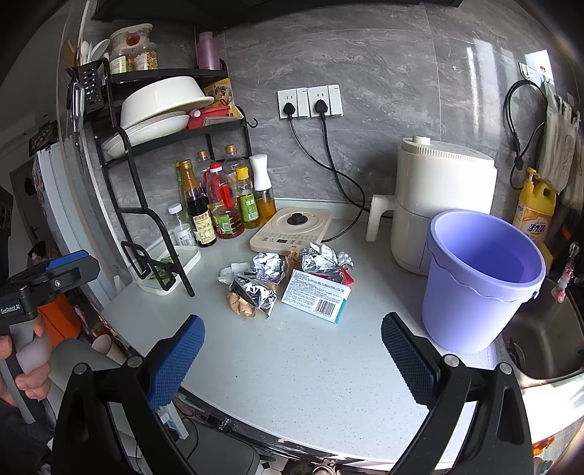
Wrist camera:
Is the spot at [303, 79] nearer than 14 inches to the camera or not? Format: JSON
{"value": false}

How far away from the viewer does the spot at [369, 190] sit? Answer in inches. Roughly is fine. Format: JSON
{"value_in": 23}

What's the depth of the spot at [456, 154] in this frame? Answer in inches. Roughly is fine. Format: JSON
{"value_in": 10}

